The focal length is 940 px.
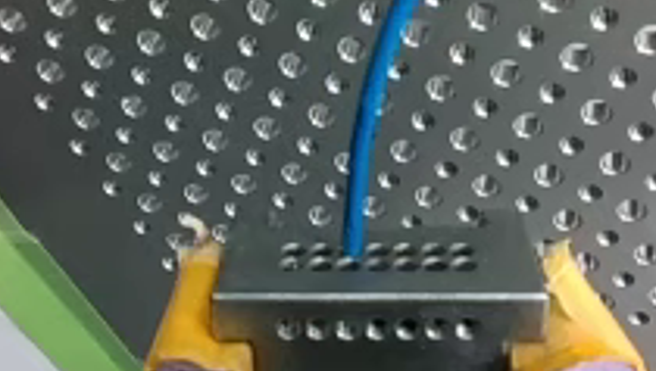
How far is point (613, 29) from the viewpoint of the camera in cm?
25.0

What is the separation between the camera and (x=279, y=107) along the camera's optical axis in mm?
296

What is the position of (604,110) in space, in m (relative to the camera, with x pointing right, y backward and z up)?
(0.080, -0.270, 0.022)

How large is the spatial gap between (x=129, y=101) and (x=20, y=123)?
0.045 metres

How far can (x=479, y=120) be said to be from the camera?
281mm

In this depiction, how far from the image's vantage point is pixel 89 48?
29.7cm

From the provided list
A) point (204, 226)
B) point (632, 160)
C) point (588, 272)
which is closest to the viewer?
point (632, 160)

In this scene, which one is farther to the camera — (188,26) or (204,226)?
(204,226)

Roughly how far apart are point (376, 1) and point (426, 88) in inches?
1.28

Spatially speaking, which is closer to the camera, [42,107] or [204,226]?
[42,107]

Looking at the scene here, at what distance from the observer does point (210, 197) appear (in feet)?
1.089

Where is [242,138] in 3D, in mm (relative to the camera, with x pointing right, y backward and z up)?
(-28, -309, 15)

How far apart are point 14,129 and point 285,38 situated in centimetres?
11.3

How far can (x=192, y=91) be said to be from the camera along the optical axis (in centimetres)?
30.3

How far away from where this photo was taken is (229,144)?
0.312 m

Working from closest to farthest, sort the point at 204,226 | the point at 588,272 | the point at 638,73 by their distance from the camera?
the point at 638,73 < the point at 588,272 < the point at 204,226

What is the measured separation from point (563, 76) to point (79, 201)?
0.603ft

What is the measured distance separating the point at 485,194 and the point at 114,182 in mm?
132

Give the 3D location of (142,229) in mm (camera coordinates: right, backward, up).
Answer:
(-69, -354, -16)

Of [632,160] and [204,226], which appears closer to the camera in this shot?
[632,160]

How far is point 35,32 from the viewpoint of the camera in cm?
29.7

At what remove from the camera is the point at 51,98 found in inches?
12.57

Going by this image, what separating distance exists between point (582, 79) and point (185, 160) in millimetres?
136
